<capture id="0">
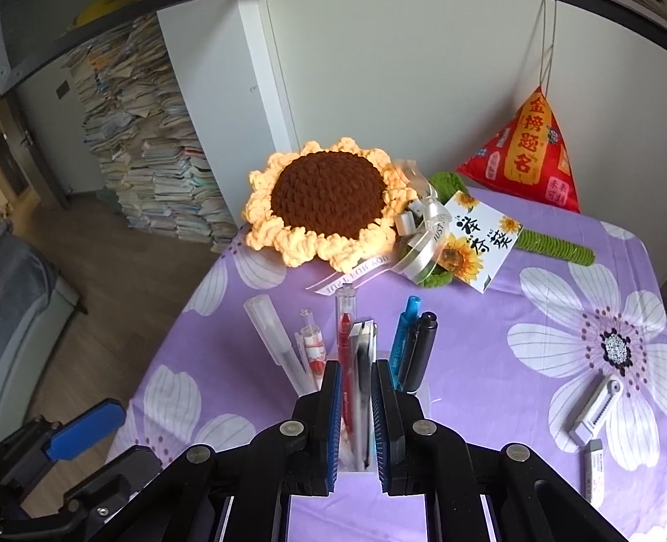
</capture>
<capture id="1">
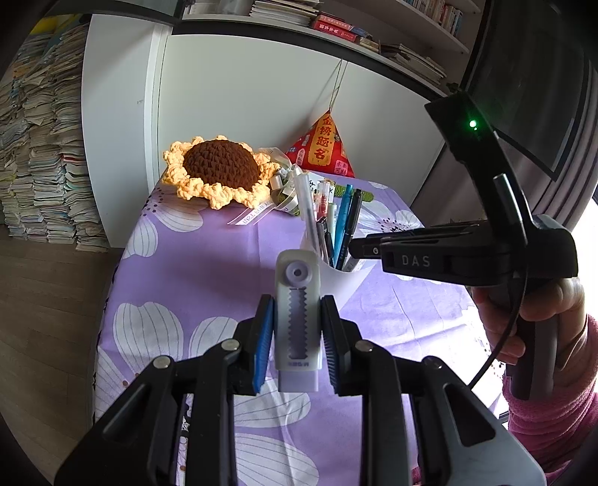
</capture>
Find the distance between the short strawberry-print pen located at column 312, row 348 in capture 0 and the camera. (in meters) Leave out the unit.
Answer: 0.15
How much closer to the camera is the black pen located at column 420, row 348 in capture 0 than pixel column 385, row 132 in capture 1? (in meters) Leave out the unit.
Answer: 0.58
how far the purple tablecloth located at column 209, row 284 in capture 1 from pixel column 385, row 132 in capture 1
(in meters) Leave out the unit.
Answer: 0.76
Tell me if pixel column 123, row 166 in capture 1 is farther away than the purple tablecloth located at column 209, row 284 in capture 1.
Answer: yes
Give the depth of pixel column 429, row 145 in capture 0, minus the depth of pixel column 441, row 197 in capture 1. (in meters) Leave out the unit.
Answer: -0.30
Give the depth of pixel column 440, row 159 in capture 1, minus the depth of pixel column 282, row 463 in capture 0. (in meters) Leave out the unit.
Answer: 0.79
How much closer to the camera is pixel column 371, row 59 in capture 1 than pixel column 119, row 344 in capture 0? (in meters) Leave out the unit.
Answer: 0.46
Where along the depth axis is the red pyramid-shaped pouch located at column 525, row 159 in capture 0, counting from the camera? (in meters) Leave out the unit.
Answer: 0.38
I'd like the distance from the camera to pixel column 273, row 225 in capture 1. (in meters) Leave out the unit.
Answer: 0.36
